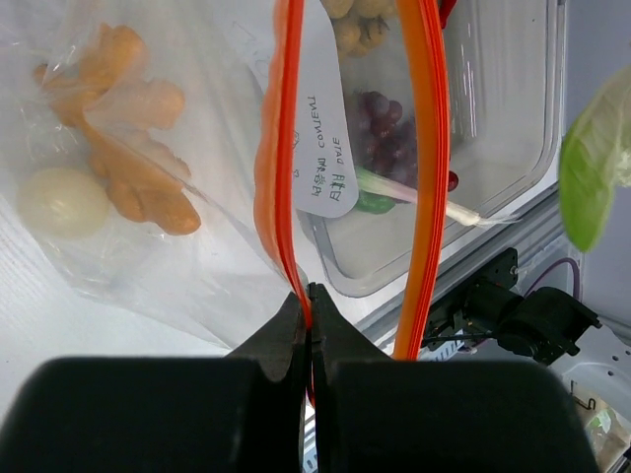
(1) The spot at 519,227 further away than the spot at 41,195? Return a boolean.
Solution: true
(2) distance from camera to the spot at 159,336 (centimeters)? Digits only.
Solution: 34.2
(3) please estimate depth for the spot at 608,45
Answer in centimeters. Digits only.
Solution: 53.5
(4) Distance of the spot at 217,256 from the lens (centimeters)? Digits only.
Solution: 34.5
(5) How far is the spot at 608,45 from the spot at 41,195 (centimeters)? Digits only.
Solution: 70.2
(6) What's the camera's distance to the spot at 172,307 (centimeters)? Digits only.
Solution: 34.0
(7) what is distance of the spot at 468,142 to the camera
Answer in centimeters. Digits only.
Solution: 46.1
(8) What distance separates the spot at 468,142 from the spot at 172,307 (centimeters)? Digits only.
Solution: 37.9
